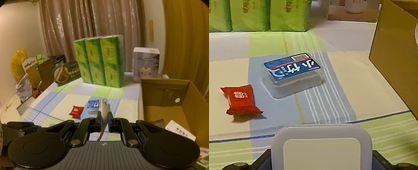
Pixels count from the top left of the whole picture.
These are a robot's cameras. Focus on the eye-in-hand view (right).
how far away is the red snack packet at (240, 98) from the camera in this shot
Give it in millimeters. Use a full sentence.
The estimated depth of the red snack packet at (240, 98) from the camera is 286mm.
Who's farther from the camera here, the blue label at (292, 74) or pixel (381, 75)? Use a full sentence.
For the blue label at (292, 74) versus pixel (381, 75), the deeper object is pixel (381, 75).
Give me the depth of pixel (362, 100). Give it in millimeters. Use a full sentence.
In this image, the depth of pixel (362, 100) is roughly 337mm.
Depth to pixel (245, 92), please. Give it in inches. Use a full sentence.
Pixel (245, 92) lies at roughly 11.8in from the camera.
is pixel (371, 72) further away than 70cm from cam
No.
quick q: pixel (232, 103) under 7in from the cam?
No.
